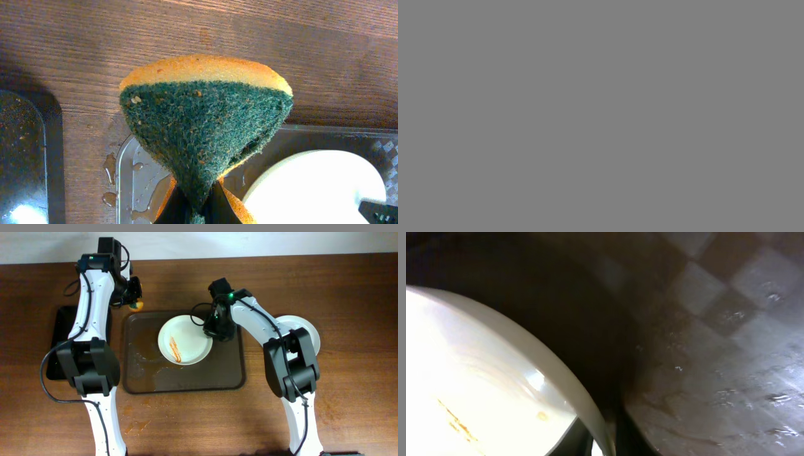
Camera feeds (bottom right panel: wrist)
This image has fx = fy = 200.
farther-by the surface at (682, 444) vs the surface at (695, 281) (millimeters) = 33
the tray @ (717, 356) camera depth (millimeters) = 72
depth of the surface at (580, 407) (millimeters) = 76
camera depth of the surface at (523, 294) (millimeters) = 86
